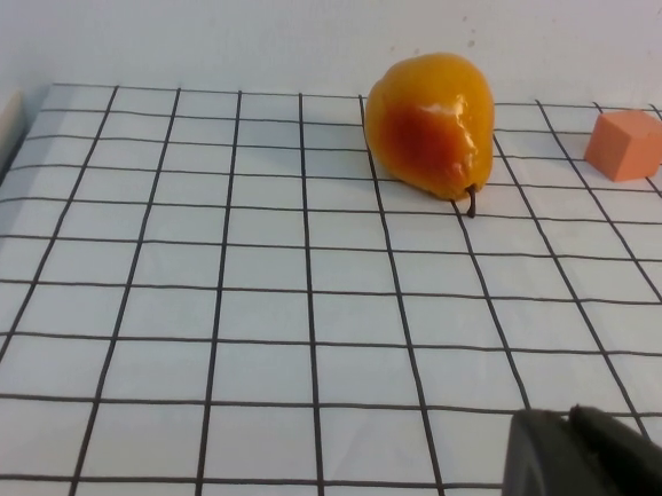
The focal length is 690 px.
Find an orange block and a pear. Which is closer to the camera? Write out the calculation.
Orange block: pixel (624, 143), depth ≈ 48.2 cm
Pear: pixel (433, 125), depth ≈ 42.7 cm
Comparison: 42.7 < 48.2
Answer: pear
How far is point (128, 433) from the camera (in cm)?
30.5
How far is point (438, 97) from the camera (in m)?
0.42
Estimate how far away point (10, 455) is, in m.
0.29
